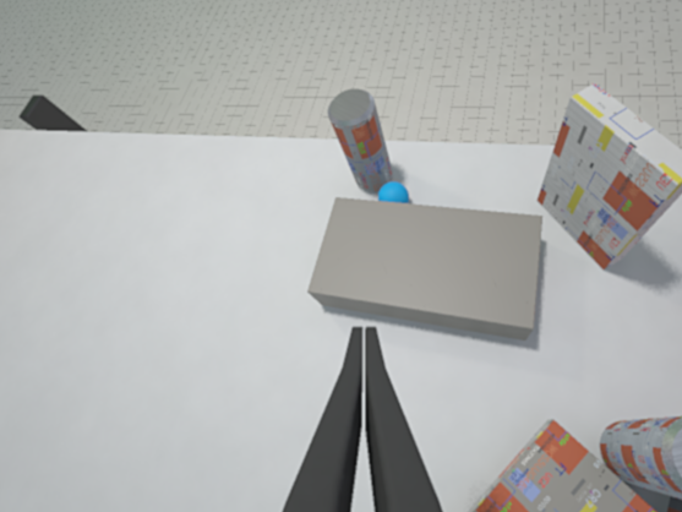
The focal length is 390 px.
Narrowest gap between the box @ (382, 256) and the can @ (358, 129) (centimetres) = 4.0
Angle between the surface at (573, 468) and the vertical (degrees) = 90
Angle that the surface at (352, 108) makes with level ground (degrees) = 0
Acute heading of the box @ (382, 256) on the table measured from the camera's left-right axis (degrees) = 15
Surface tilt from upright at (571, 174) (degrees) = 0
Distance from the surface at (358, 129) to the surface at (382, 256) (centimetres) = 14.0
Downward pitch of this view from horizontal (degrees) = 61
